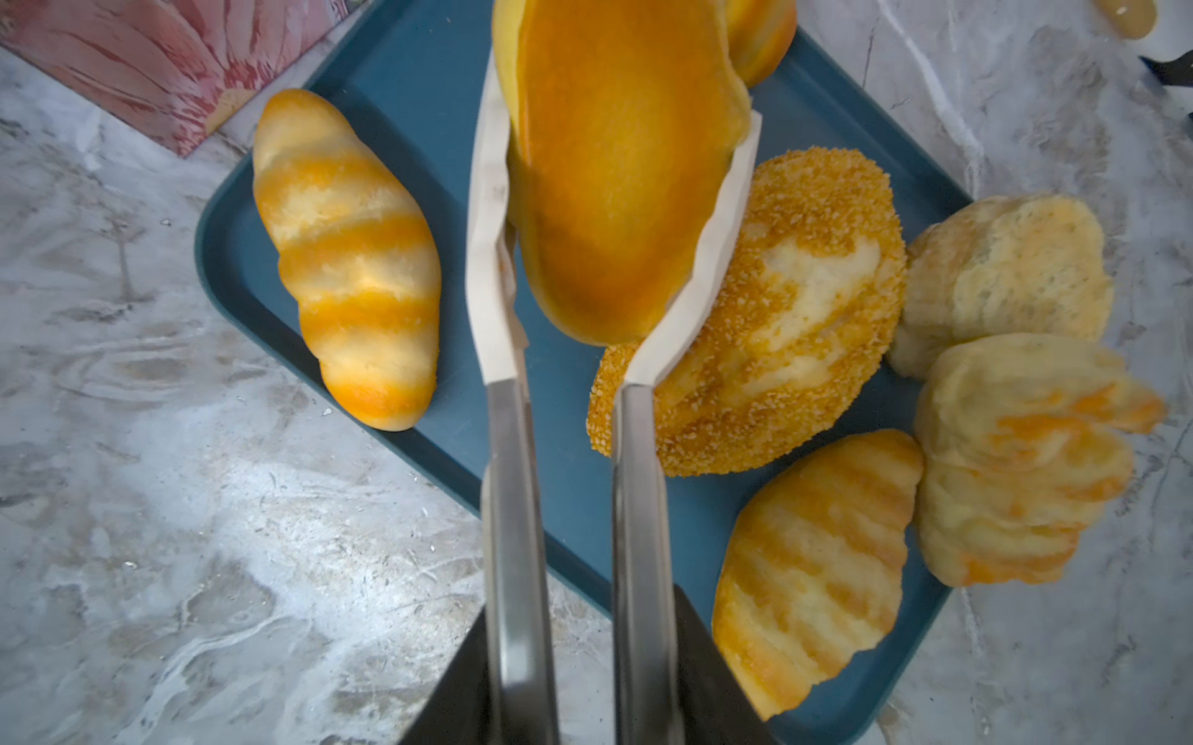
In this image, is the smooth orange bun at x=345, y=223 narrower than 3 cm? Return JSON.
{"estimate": false}
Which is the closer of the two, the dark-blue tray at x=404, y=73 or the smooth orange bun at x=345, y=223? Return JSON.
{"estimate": "smooth orange bun"}
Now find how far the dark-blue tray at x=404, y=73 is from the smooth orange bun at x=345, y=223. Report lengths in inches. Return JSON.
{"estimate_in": 3.4}
